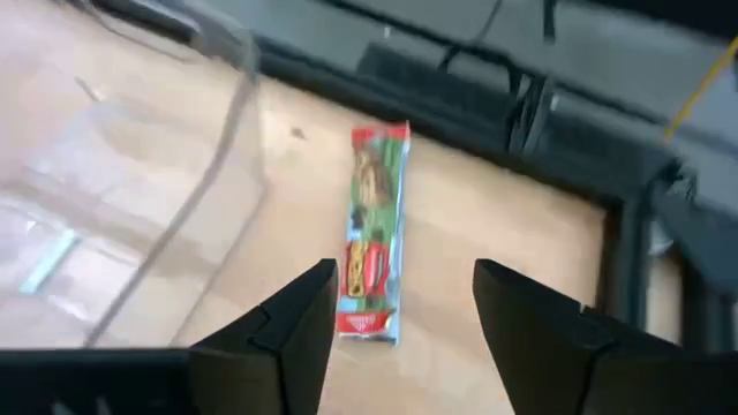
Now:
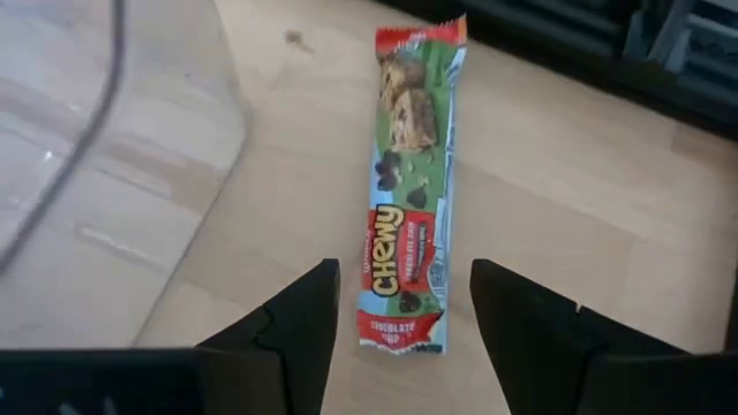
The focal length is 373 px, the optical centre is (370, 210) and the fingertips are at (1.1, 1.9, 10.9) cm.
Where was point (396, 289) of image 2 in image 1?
[363, 293]
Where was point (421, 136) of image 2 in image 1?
[380, 196]
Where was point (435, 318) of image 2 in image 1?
[389, 313]
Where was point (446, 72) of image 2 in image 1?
[397, 156]
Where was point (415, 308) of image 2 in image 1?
[376, 305]
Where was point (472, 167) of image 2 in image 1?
[414, 217]
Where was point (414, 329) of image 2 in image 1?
[375, 320]
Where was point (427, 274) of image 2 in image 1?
[384, 284]
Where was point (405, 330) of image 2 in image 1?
[369, 320]
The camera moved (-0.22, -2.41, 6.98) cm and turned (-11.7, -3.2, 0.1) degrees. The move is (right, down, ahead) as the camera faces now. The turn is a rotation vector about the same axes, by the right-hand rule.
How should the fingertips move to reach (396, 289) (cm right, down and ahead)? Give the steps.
Same point in image 1: (363, 293)
Lens distortion: small
Corrected for the turn = (363, 293) rotated by (11.7, 3.2, -0.1) degrees = (384, 215)
Shift in y = 215 - 289 = -74 px
Pixels from centre = 215 - 210 = 5 px
Depth = (focal length × move down - pixels from centre × move ahead) / shift = (373 × (-2.41) - 5 × 6.98) / (-74) = (-898.93 - 34.9) / (-74) = -933.83 / (-74) = 12.6 cm
Right of the camera = (x - centre x) × depth / focal length = (396 - 370) × 12.6 / 373 = 0.9 cm
Down from the camera = (y - centre y) × depth / focal length = (289 - 210) × 12.6 / 373 = 2.7 cm
From the fingertips = (right, down, depth) - fingertips = (0.9, 2.7, 12.6) - (1.1, 1.9, 10.9) = (-0.2, 0.8, 1.7) cm
Between the fingers? maybe
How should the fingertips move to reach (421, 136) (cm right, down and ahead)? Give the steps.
Same point in image 1: (380, 196)
Lens distortion: small
Corrected for the turn = (380, 196) rotated by (11.7, 3.2, -0.1) degrees = (401, 118)
Shift in x = 401 - 421 = -20 px
Pixels from centre = 401 - 370 = 31 px
Depth = (focal length × move right - pixels from centre × move ahead) / shift = (373 × (-0.22) - 31 × 6.98) / (-20) = (-82.06 - 216.38) / (-20) = -298.44 / (-20) = 14.9 cm
Right of the camera = (x - centre x) × depth / focal length = (421 - 370) × 14.9 / 373 = 2.0 cm
Down from the camera = (y - centre y) × depth / focal length = (136 - 210) × 14.9 / 373 = -3.0 cm
From the fingertips = (right, down, depth) - fingertips = (2.0, -3.0, 14.9) - (1.1, 1.9, 10.9) = (0.9, -4.9, 4.0) cm
Between the fingers? no
